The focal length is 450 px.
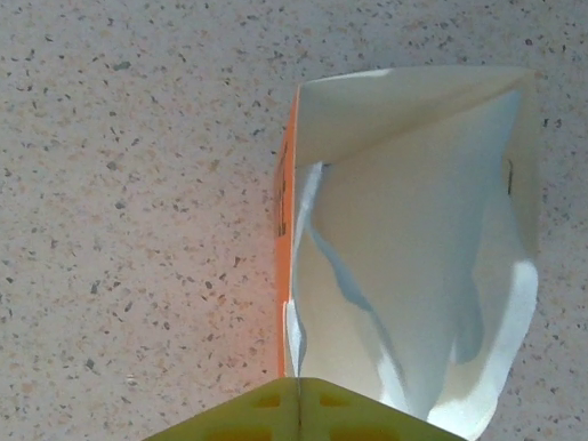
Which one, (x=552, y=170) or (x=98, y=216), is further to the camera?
(x=552, y=170)

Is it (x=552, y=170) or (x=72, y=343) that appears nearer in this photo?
(x=72, y=343)

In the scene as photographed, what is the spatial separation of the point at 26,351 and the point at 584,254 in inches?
9.94

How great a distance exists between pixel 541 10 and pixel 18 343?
0.923ft

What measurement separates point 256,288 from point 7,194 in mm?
112

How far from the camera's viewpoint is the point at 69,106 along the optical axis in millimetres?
193

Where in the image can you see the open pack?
(287, 243)

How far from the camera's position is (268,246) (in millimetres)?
195

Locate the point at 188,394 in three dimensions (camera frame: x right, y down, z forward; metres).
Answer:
(-0.045, 0.074, 0.187)

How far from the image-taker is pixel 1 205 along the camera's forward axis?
0.613ft

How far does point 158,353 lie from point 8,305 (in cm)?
6.5

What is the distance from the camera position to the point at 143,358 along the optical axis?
7.35 inches

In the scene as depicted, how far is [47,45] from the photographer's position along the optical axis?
0.637 ft

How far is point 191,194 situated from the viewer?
0.637ft

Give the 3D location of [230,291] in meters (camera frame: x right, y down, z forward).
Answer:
(-0.028, 0.031, 0.192)

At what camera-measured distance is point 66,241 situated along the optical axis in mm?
188

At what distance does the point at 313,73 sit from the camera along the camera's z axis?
20.4 cm
